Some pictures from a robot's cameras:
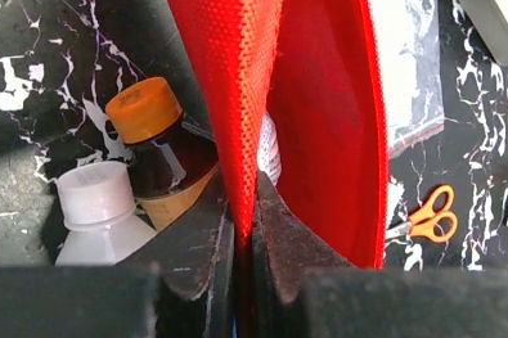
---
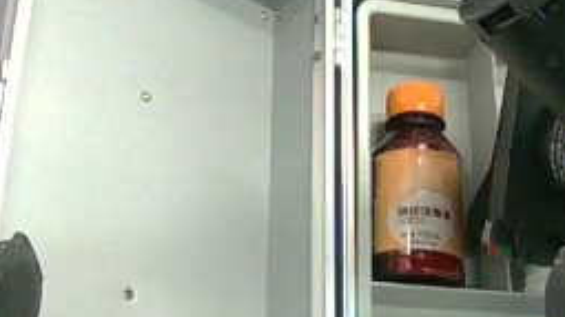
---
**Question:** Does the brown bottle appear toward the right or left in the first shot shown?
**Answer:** left

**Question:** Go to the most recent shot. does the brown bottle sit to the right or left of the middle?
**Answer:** right

